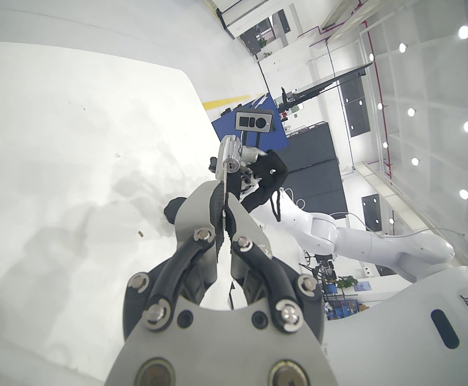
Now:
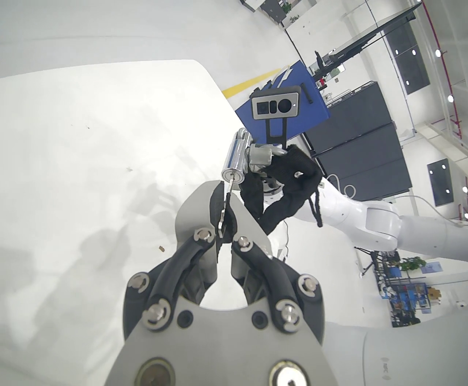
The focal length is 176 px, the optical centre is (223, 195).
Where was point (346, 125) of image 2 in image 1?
[300, 155]
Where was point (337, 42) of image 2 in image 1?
[300, 83]
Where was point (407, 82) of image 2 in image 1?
[352, 127]
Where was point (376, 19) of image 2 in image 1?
[334, 70]
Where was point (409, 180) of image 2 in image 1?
[346, 208]
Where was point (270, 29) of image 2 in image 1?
[245, 59]
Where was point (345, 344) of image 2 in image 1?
hidden
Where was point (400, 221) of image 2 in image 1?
[336, 231]
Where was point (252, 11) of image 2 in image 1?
[232, 38]
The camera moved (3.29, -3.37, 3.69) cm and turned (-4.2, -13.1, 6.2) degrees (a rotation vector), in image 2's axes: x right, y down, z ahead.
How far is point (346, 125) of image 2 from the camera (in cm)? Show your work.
Same point in image 1: (300, 155)
Lens distortion: small
Without the rotation = (300, 155) rotated by (4.2, 13.1, -6.2) degrees = (350, 122)
Disparity in x = 350 - 346 = 4 px, too small to triangulate
Estimated depth ≈ 331.6 cm
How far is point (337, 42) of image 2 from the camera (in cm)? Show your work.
Same point in image 1: (300, 83)
Lens distortion: too large to triangulate
Estimated depth ≈ 468.5 cm
